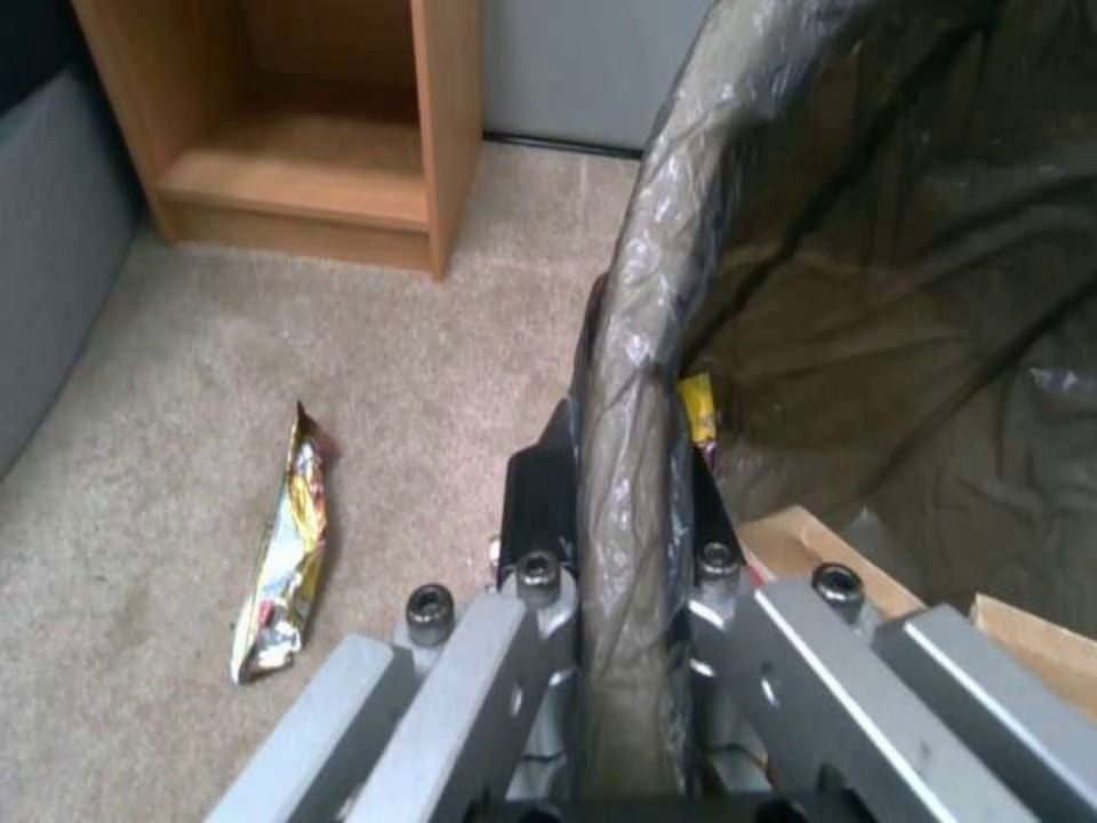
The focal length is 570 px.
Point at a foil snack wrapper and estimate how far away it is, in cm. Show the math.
Pixel: (283, 536)
Endpoints: (263, 541), (324, 558)
Span in the image = √((324 - 263)² + (558 - 541)²) = 63 px
Physical span ≈ 6.2 cm
Distance = focal length × physical span / span in the image = 570 × 6.2 / 63 = 56.1 cm
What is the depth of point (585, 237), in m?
0.868
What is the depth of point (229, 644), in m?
0.490
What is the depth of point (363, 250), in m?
0.801
